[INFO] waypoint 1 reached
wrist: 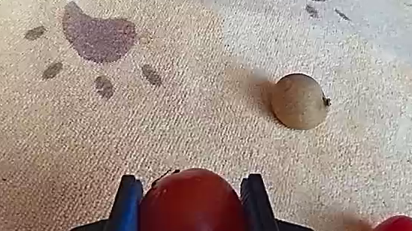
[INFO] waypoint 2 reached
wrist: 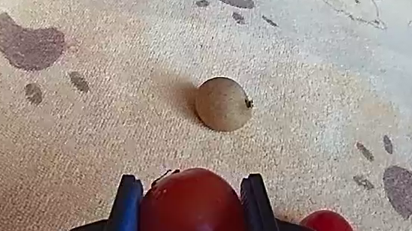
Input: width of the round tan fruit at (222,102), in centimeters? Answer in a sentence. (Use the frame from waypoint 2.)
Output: The round tan fruit at (222,102) measures 2.7 cm across.
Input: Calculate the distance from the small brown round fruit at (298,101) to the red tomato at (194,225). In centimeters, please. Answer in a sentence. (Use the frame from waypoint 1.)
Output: Going straight from the small brown round fruit at (298,101) to the red tomato at (194,225) covers 11.7 cm.
